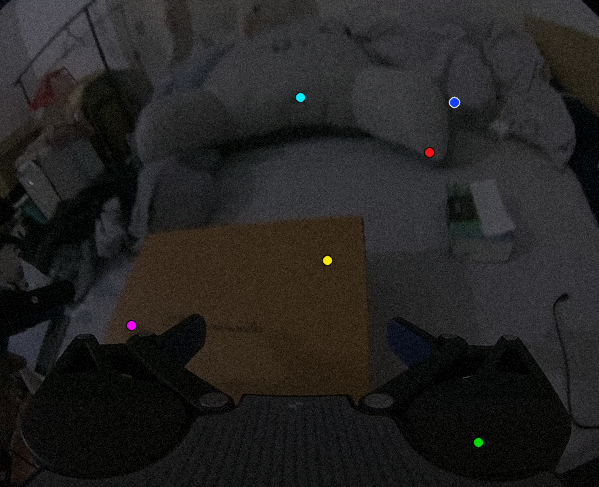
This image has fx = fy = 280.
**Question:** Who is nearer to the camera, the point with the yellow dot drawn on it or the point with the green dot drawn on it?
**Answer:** point with the green dot drawn on it

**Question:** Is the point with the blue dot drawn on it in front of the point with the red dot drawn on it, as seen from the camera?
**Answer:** No

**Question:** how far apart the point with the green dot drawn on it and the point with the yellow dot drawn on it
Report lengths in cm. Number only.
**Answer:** 22.7

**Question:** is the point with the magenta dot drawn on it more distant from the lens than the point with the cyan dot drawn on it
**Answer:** No

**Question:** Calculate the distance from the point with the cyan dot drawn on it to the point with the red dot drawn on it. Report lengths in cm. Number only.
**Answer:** 29.3

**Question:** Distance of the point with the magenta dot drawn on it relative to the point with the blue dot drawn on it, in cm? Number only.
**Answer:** 78.4

